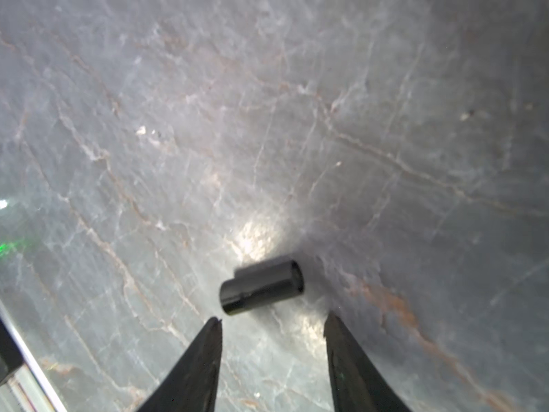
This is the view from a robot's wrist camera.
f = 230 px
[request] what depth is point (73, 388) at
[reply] 17.2 cm
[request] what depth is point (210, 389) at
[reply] 8.2 cm
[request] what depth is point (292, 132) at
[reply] 8.8 cm
